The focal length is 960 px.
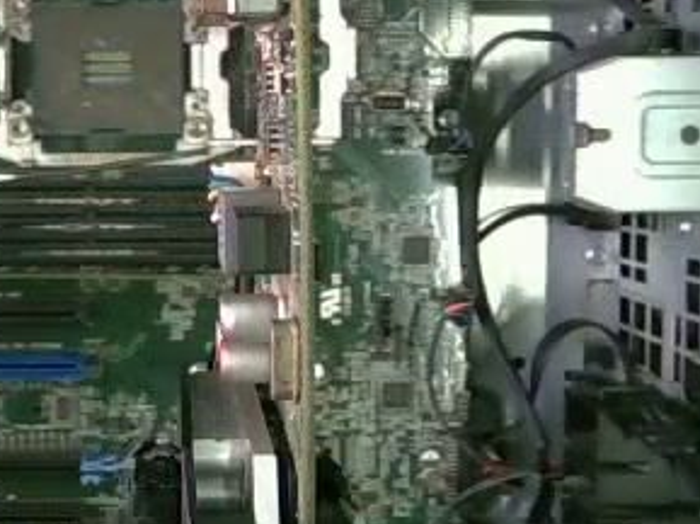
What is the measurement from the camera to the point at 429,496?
400mm

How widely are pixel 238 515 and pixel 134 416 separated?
27.3cm

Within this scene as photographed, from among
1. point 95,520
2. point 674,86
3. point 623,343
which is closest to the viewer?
point 674,86

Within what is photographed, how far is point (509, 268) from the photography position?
40.5 centimetres

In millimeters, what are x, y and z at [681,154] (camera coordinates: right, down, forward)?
(102, -34, 315)

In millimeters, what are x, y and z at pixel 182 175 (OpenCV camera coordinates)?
(-66, -34, 367)

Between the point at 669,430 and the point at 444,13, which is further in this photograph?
the point at 444,13

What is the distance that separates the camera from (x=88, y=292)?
0.37m

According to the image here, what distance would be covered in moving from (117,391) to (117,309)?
0.108 feet

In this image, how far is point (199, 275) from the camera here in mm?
374

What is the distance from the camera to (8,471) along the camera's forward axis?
1.213ft

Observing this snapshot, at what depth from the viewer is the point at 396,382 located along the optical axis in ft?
1.28

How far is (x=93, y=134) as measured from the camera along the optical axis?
35.9 cm

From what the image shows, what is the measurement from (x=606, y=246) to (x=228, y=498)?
12.52 inches

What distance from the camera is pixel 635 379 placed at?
0.39m

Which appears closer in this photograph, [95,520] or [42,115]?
[42,115]

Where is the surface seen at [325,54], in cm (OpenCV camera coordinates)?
(-0.9, -7.2, 32.9)

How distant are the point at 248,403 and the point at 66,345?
0.836 ft

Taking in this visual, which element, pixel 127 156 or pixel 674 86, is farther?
pixel 127 156

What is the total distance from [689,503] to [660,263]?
3.49 inches

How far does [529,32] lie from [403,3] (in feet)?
0.20

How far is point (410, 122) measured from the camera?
1.248 feet

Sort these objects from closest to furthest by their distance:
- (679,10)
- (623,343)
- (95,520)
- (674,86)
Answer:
(674,86)
(679,10)
(95,520)
(623,343)
